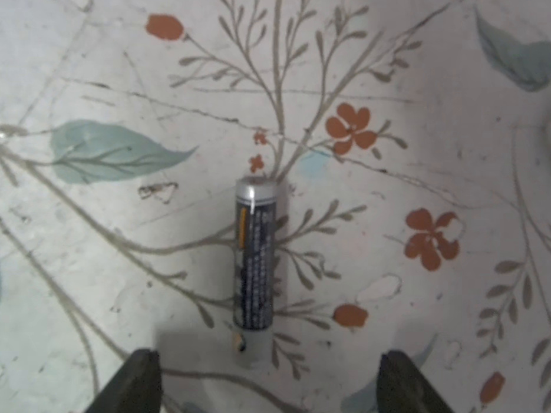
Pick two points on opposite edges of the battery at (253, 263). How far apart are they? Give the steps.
Actual span ≈ 4.7 cm
Opposite edges: (251, 366), (256, 177)
Apparent span = sqrt((256 - 251)^2 + (366 - 177)^2) = 189 px
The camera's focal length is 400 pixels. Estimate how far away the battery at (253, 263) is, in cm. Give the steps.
Distance from the camera = focal length * actual span / apparent span = 400 * 4.7 / 189 = 9.9 cm
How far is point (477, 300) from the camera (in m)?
0.110
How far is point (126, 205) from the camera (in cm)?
9.5
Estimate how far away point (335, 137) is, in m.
0.099
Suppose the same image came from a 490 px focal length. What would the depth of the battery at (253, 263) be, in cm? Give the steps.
Distance from the camera = focal length * actual span / apparent span = 490 * 4.7 / 189 = 12.2 cm
